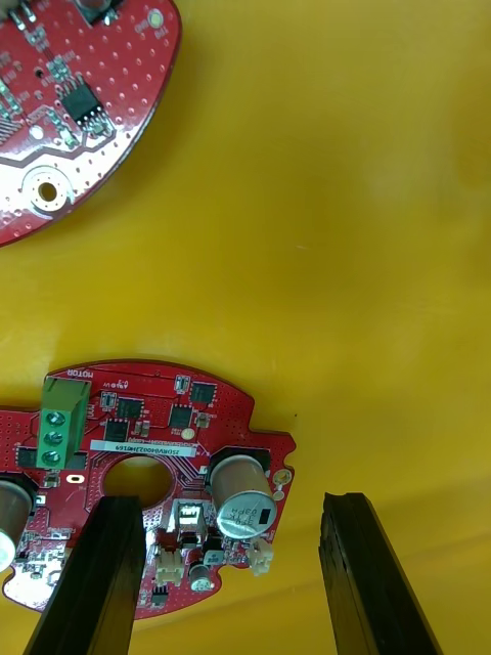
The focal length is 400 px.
How far back from the lens is the surface at (378, 426) in cm?
12.7 cm.

What's the length of the vector from the surface at (94, 257) to the round red circuit board at pixel (144, 460) in cm?
6.3 cm.

For this image, determine the depth of the surface at (333, 61). Answer in cm.
7.7 cm.

how far apart the surface at (212, 243) and the surface at (257, 224)
Answer in cm.
1.1 cm.

How far does the round red circuit board at pixel (144, 460) lie from the point of view of this shot in cm?
11.8 cm.

